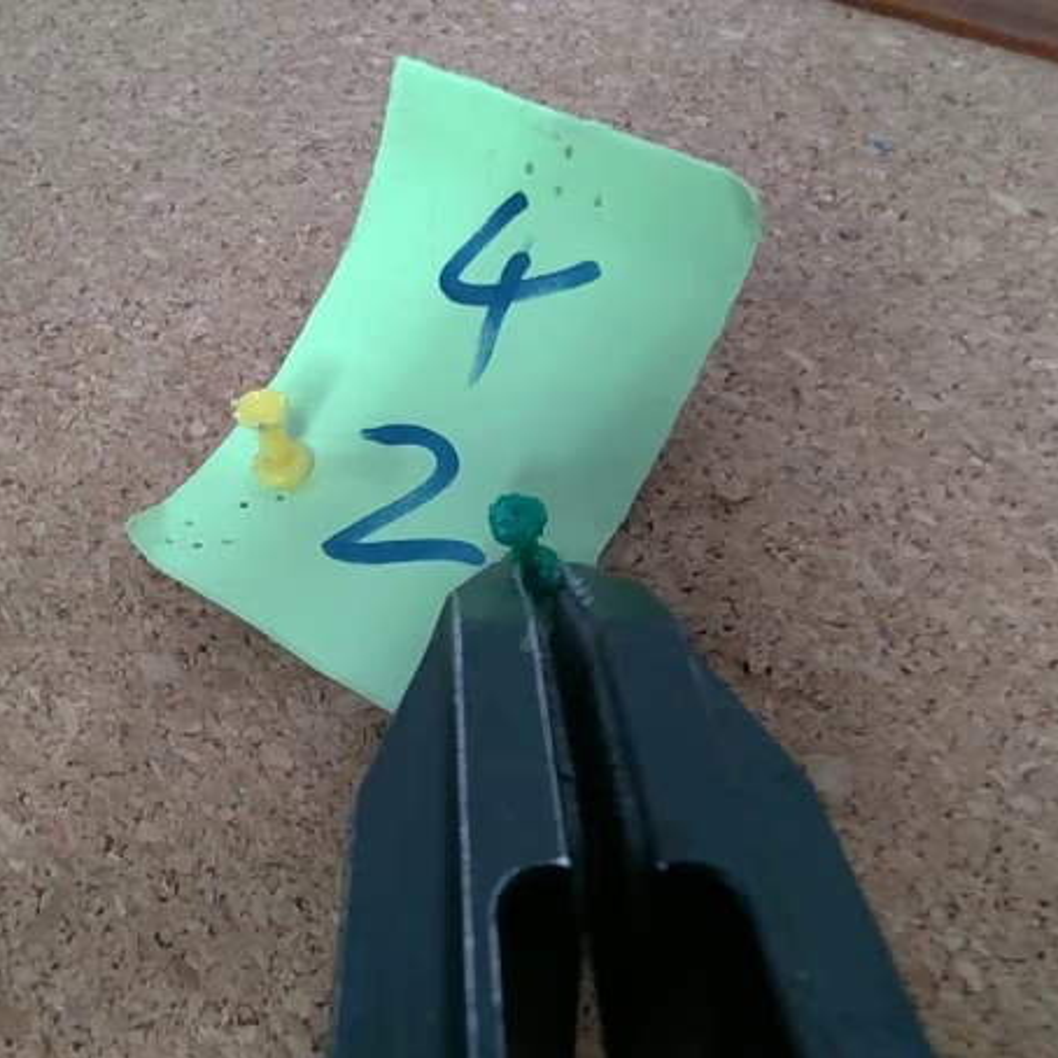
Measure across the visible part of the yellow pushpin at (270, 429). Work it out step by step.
True size ≈ 1.4 cm
Edges: (256, 389), (292, 488)
Apparent size = √((292 - 256)² + (488 - 389)²) = 105 px
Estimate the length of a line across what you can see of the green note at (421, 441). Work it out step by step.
True size ≈ 7.4 cm
Edges: (298, 654), (606, 127)
Apparent size = √((606 - 298)² + (654 - 127)²) = 610 px
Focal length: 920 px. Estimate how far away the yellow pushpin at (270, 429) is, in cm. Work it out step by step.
Depth = focal length × true size / apparent size = 920 × 1.4 / 105 = 12.3 cm
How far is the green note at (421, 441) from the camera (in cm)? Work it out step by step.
Depth = focal length × true size / apparent size = 920 × 7.4 / 610 = 11.2 cm
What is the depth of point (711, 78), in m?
0.147
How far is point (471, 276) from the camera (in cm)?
12.3
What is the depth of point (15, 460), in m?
0.127
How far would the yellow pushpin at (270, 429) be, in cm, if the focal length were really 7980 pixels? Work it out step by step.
Depth = focal length × true size / apparent size = 7980 × 1.4 / 105 = 106.4 cm
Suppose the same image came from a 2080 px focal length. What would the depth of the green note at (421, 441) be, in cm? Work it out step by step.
Depth = focal length × true size / apparent size = 2080 × 7.4 / 610 = 25.2 cm
